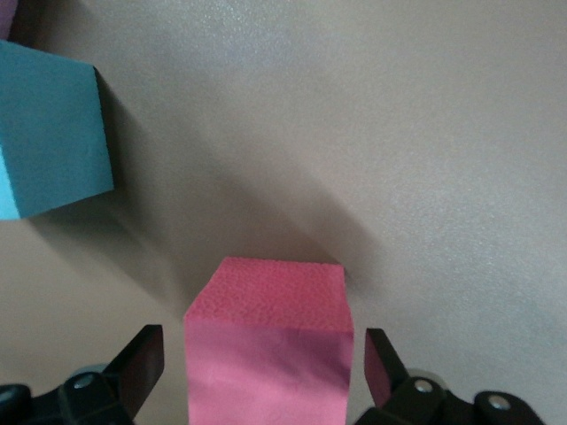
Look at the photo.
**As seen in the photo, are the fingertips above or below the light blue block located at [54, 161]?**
Below.

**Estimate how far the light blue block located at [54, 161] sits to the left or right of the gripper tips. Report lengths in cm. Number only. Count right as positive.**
-8.1

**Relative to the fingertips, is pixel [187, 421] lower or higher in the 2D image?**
Lower.

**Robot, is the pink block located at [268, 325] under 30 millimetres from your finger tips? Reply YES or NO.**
NO.

